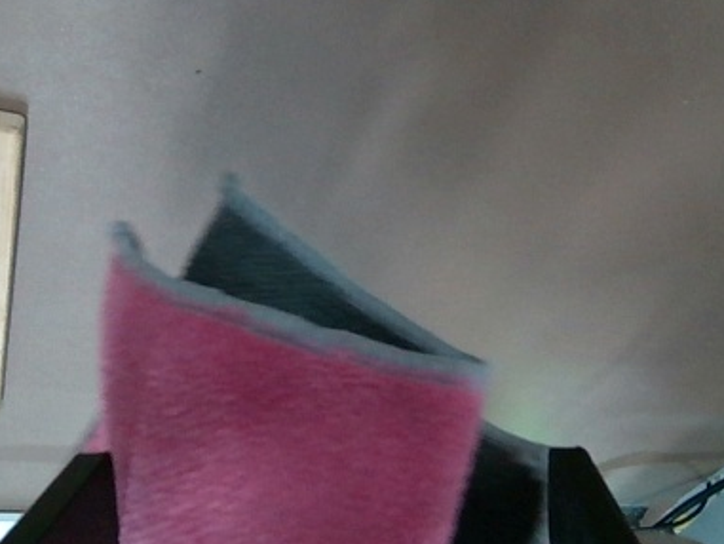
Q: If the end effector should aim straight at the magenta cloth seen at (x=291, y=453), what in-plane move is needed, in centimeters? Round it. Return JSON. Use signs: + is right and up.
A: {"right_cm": -1, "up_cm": 0}
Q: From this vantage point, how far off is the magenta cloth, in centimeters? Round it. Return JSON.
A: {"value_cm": 16}
